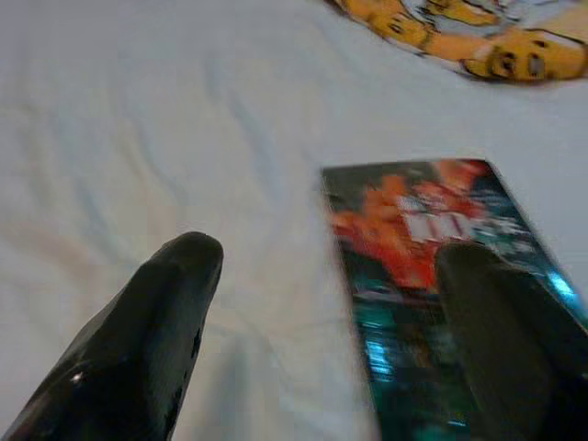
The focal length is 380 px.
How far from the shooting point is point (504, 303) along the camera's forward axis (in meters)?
0.069

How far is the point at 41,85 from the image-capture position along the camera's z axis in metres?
0.437

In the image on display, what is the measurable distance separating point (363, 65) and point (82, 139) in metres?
0.324

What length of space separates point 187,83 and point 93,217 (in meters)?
0.220

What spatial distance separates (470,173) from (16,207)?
0.364 m

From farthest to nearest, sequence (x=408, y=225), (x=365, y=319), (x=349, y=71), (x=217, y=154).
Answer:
(x=349, y=71), (x=217, y=154), (x=408, y=225), (x=365, y=319)

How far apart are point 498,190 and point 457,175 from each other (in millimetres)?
33

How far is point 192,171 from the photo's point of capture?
1.049ft

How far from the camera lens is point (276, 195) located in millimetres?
296

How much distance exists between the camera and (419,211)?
0.274m

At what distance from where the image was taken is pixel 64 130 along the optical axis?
369 millimetres

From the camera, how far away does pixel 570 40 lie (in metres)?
0.405

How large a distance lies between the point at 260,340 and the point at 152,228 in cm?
12.3

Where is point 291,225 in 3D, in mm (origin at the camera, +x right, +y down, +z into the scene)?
(-4, 4, 273)

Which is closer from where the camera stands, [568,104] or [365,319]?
[365,319]

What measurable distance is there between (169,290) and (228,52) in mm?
485

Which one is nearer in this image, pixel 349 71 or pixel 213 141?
pixel 213 141

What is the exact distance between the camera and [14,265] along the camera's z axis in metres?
0.251

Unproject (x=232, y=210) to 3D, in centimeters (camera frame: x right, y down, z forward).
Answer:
(-4.9, -0.7, 28.6)

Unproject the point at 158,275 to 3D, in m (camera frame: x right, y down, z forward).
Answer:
(-0.027, 0.011, 0.073)

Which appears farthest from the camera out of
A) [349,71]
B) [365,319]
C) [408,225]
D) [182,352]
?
[349,71]

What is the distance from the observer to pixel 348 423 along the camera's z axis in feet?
0.597

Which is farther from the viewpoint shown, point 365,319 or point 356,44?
point 356,44
